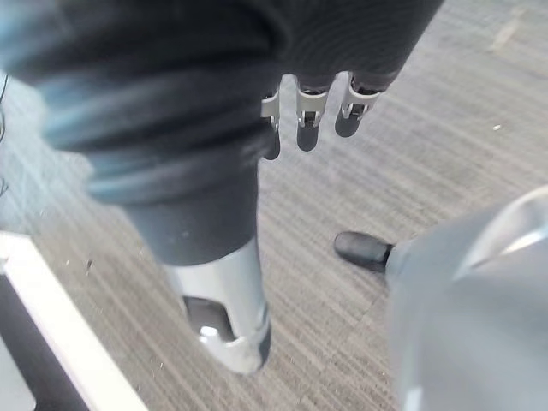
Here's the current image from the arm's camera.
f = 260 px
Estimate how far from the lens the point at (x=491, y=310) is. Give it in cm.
It's roughly 16.4 centimeters from the lens.
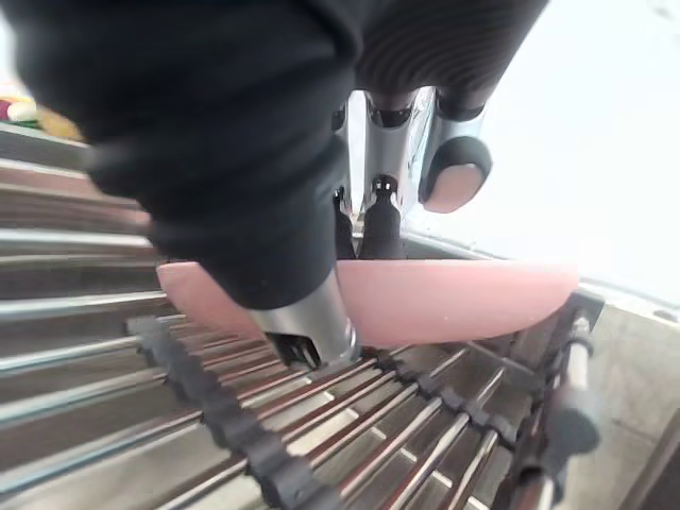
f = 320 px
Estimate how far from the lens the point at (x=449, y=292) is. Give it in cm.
It's roughly 9.5 centimeters from the lens.
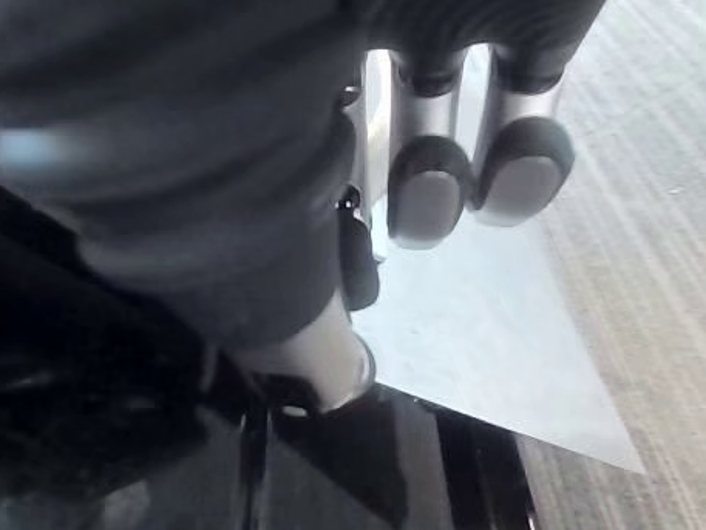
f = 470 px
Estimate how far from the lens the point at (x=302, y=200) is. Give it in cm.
It's roughly 6.6 centimeters from the lens.
